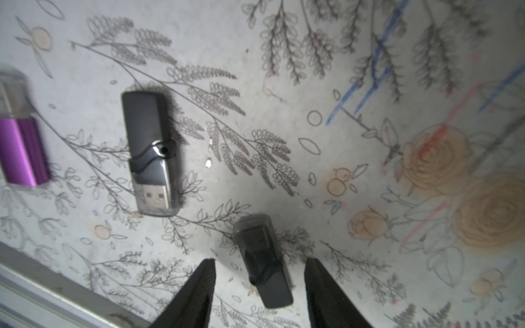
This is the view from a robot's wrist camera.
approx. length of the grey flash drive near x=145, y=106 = 5.3 centimetres.
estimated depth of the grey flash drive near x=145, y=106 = 7.5 centimetres.
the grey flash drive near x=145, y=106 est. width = 1.9 centimetres.
